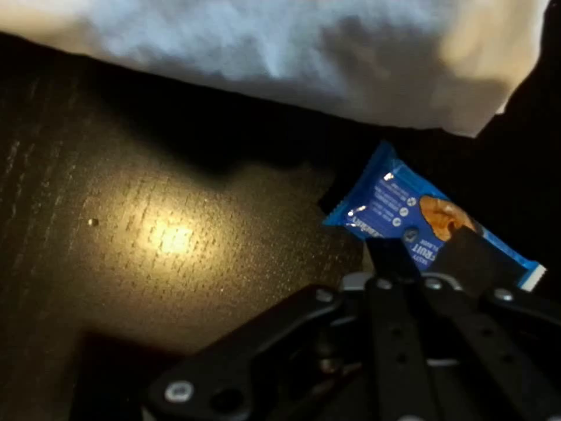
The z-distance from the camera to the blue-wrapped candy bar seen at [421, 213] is 0.214 metres.
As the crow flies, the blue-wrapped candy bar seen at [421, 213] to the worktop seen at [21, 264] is 0.187 metres.
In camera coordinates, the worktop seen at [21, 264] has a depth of 0.197 metres.
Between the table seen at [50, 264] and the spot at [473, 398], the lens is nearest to the spot at [473, 398].
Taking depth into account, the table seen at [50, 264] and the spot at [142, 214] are 0.046 metres apart.
